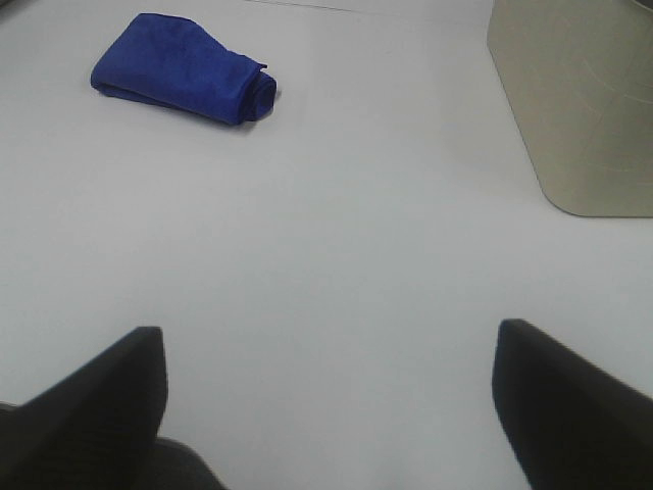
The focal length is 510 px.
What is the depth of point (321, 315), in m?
0.372
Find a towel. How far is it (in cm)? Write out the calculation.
Location: (184, 68)
Edge pixels: (177, 110), (198, 24)
Apparent size = √((198 - 177)² + (110 - 24)²) = 89 px
True size ≈ 9.2 cm
Depth = focal length · true size / apparent size = 510 · 9.2 / 89 = 52.7 cm
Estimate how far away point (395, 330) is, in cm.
36.3
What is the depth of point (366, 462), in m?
0.310
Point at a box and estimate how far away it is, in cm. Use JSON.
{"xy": [575, 97], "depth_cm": 35.8}
